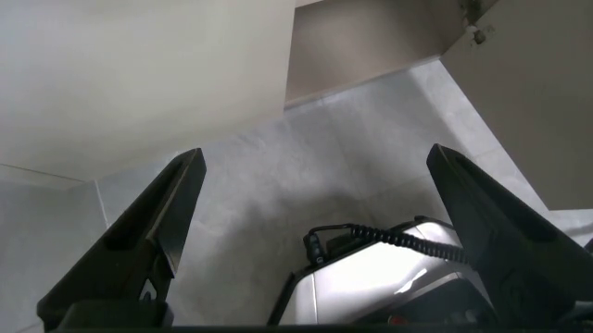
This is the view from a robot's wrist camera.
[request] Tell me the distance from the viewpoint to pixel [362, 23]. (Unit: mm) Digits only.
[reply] 618
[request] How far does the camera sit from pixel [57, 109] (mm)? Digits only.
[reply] 297
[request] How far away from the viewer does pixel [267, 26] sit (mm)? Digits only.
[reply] 314
